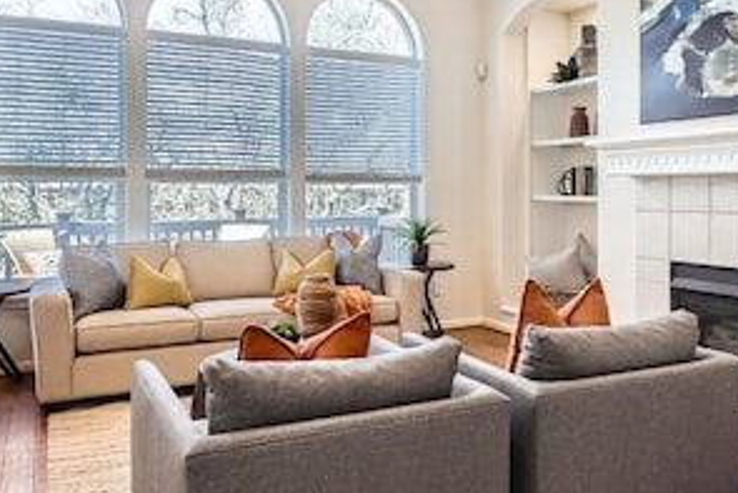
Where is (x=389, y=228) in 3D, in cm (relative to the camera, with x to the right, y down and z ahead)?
(19, -16, 660)

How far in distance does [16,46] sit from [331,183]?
245 cm

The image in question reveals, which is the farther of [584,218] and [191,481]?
[584,218]

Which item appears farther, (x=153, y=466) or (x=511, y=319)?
(x=511, y=319)

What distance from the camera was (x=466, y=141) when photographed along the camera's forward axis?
6.71 metres

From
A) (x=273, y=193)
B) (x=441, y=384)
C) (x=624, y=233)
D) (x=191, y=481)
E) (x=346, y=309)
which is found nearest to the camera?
(x=191, y=481)

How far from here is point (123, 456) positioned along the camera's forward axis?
381cm

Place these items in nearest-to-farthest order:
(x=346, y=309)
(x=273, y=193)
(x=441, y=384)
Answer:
1. (x=441, y=384)
2. (x=346, y=309)
3. (x=273, y=193)

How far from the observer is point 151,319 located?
4.75 meters

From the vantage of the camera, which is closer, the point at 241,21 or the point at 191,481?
the point at 191,481

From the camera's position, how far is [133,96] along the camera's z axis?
5.64m

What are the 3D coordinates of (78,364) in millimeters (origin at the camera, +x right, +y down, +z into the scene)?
(-1617, 647, 4594)

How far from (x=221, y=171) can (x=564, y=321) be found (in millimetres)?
3759

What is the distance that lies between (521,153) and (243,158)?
2.35 metres

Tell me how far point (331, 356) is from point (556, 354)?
67cm

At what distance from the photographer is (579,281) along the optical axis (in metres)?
5.78

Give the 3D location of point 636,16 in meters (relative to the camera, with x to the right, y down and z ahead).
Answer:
(1.77, -1.52, 4.77)

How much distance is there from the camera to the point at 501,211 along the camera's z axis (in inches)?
257

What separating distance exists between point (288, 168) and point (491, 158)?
1.79 metres

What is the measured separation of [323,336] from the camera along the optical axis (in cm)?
237

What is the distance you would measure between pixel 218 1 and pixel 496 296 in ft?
11.0

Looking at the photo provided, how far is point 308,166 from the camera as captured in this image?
20.4ft

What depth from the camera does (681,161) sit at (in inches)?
171
